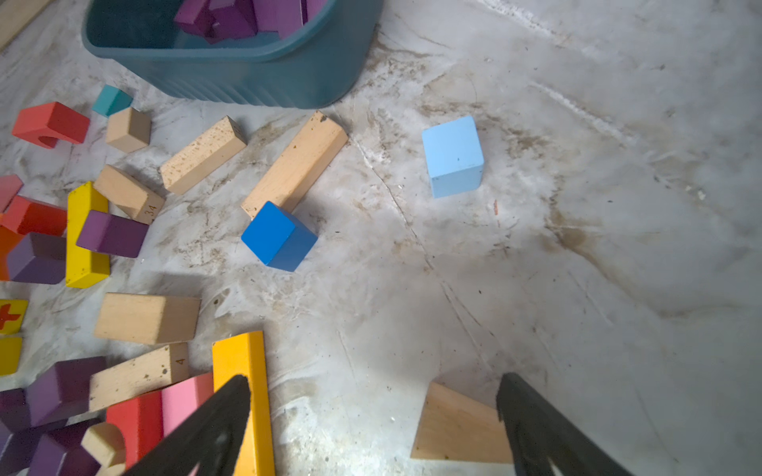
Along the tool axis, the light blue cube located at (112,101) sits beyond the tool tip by 9 in.
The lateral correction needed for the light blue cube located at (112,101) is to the left.
